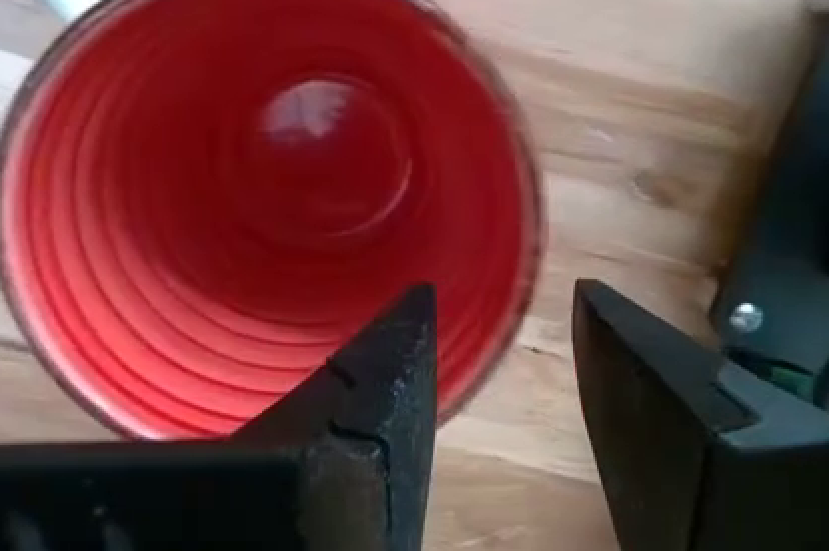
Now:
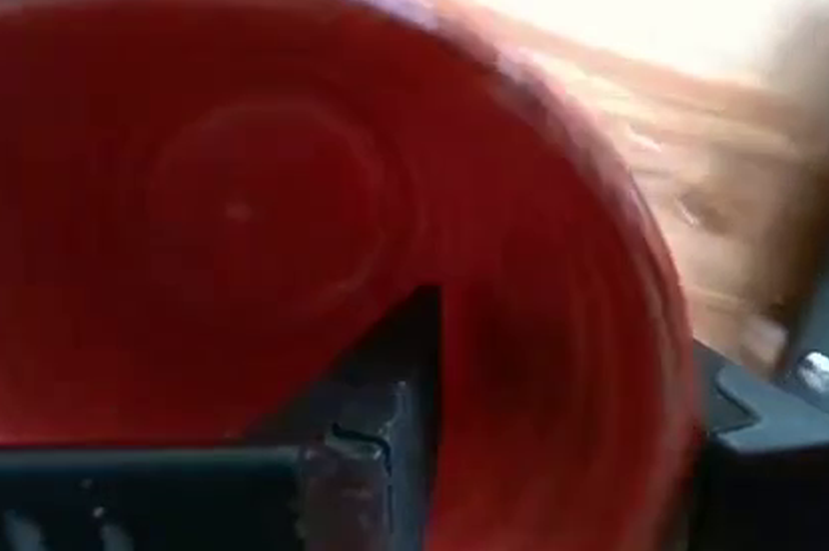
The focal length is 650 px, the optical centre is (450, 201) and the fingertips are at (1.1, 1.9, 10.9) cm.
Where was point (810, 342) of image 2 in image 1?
[739, 293]
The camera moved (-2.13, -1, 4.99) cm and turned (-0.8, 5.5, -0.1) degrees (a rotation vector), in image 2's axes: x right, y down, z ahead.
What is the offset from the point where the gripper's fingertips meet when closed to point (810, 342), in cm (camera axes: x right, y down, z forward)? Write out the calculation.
Match in image 1: (739, 293)
Lens distortion: small
Corrected for the turn = (739, 293) rotated by (0.8, -5.5, 0.1) degrees = (667, 281)
Parallax in x = 667 - 810 = -143 px
Pixels from centre = 667 - 450 = 217 px
Depth = (focal length * move right - pixels from centre * move ahead) / parallax = (650 * (-2.13) - 217 * 4.99) / (-143) = (-1384.5 - 1082.83) / (-143) = -2467.33 / (-143) = 17.3 cm
Right of the camera = (x - centre x) * depth / focal length = (810 - 450) * 17.3 / 650 = 9.6 cm
Down from the camera = (y - centre y) * depth / focal length = (342 - 201) * 17.3 / 650 = 3.8 cm
Offset = (right, down, depth) - fingertips = (9.6, 3.8, 17.3) - (1.1, 1.9, 10.9) = (8.5, 1.9, 6.4) cm
Would closing now pinch that exact spot? no
